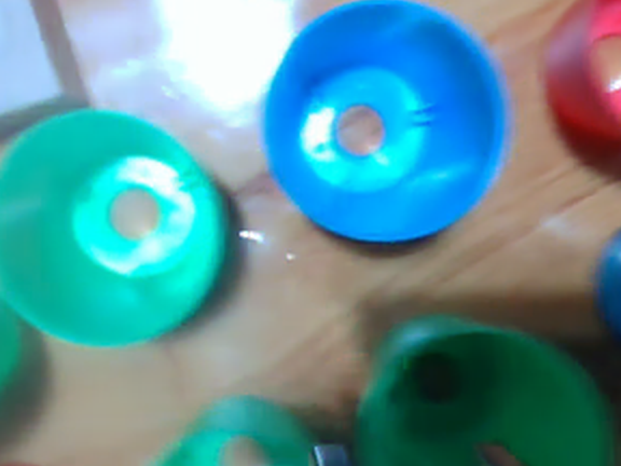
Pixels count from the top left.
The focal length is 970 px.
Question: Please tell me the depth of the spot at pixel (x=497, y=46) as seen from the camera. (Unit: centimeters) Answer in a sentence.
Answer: The estimated depth of the spot at pixel (x=497, y=46) from the camera is 40.2 centimeters.

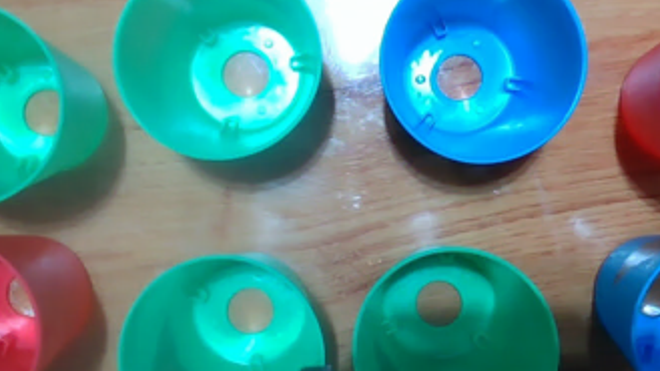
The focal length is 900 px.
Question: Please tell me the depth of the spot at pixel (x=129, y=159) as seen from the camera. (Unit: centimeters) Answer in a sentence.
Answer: The estimated depth of the spot at pixel (x=129, y=159) from the camera is 43.2 centimeters.

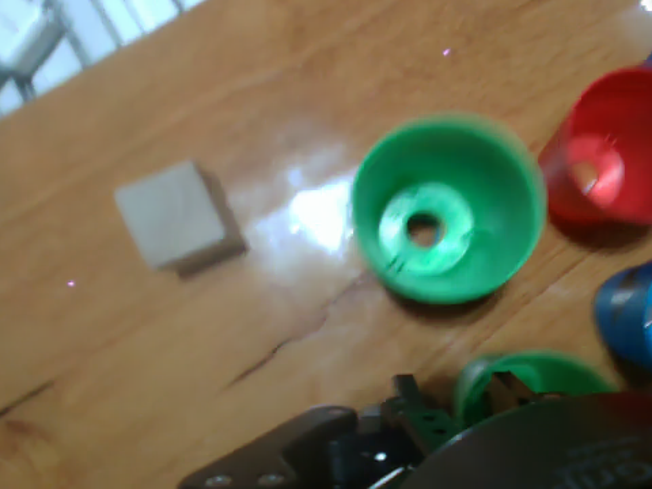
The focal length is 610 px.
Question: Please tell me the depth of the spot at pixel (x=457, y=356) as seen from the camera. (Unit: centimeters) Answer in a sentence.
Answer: The estimated depth of the spot at pixel (x=457, y=356) from the camera is 37.3 centimeters.

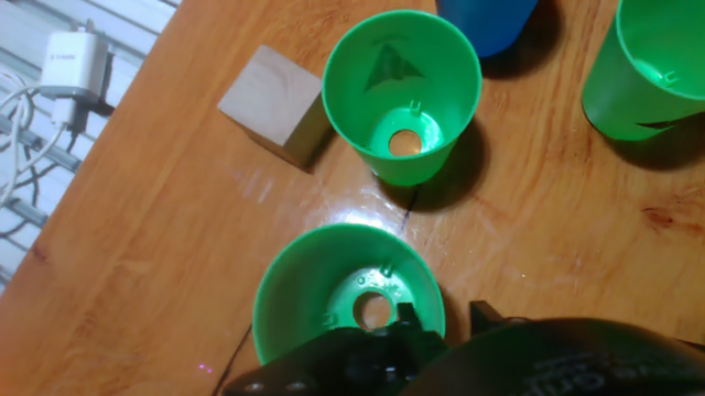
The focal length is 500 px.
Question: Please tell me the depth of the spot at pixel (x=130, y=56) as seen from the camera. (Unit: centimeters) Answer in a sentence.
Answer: The estimated depth of the spot at pixel (x=130, y=56) from the camera is 37.1 centimeters.

